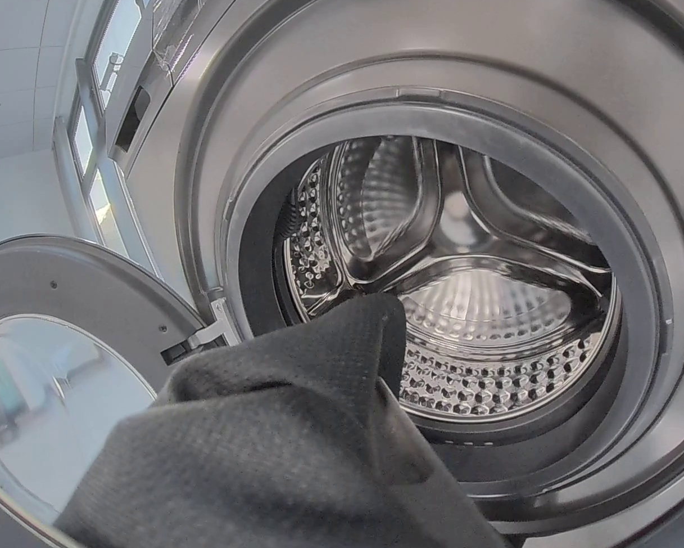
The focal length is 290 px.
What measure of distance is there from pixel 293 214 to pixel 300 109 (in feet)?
0.41

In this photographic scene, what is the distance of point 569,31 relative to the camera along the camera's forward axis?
7.0 centimetres

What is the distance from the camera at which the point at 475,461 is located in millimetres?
238

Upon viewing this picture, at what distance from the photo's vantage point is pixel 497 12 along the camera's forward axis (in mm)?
80

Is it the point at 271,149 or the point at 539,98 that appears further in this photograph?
the point at 271,149

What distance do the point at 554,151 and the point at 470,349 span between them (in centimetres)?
43.2

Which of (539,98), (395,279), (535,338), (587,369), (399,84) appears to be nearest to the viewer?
(539,98)

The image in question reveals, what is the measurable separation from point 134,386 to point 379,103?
351 mm

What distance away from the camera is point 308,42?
12.8cm

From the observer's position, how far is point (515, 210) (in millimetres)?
363

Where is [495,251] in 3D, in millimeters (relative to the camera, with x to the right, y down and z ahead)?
(226, -27, 402)

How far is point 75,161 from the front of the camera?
277.6 centimetres

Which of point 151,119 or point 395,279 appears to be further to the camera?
point 395,279

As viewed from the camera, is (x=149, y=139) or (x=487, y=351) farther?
(x=487, y=351)

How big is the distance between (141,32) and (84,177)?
4.01m

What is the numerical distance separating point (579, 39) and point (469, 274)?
404mm

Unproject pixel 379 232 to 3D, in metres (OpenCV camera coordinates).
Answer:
(0.067, -0.073, 0.511)

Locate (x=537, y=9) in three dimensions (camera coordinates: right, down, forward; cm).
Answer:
(7.9, -9.9, 7.1)

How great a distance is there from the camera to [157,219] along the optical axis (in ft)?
0.99

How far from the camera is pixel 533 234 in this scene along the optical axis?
366 millimetres

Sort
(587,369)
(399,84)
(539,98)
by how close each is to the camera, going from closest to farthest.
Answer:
(539,98), (399,84), (587,369)

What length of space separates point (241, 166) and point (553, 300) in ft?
1.50

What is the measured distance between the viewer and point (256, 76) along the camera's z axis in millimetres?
155
